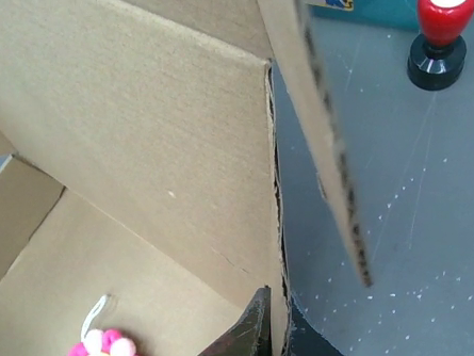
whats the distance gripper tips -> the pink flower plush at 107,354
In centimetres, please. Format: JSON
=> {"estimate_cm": 21.4}
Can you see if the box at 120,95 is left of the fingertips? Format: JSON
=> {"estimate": true}
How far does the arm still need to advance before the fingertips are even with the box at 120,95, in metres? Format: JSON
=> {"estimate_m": 0.059}
